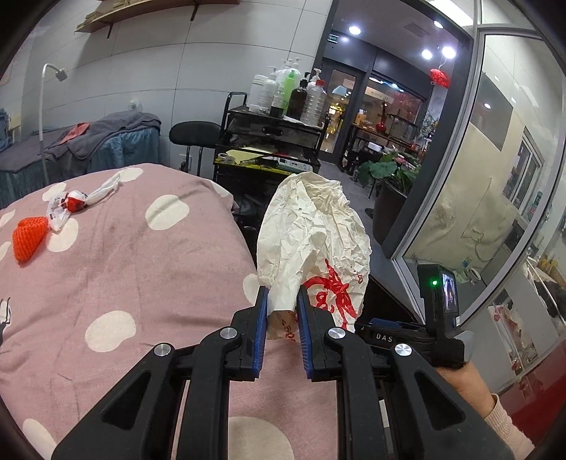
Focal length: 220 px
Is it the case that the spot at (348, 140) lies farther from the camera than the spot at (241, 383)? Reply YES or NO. YES
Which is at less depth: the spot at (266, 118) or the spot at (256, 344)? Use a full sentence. Between the spot at (266, 118) and the spot at (256, 344), the lens is nearest to the spot at (256, 344).
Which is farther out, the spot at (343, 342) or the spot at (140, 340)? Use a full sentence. Between the spot at (343, 342) and the spot at (140, 340), the one lying at greater depth is the spot at (140, 340).
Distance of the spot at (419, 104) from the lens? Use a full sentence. From the lens, the spot at (419, 104) is about 132.4 in away.
